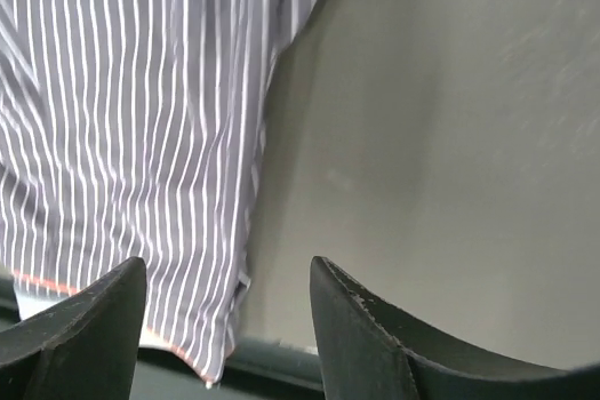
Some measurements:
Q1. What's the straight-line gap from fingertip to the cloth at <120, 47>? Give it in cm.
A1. 10.9

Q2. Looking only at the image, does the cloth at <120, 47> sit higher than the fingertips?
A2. yes

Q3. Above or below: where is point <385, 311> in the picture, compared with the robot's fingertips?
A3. below

